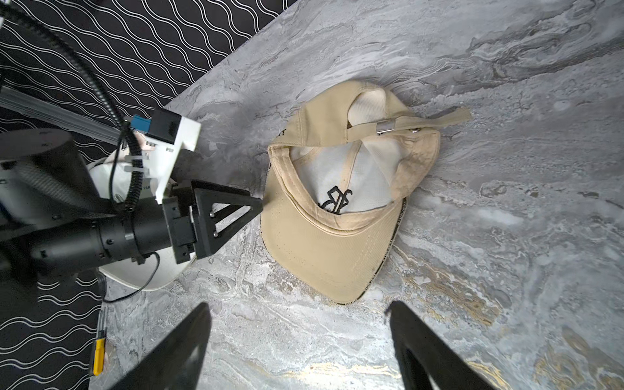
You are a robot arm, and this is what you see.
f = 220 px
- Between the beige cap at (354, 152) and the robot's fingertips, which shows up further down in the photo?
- The robot's fingertips.
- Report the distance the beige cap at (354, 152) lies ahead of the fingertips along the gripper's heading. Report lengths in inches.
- Approx. 9.4 inches.
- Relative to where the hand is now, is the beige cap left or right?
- Right.
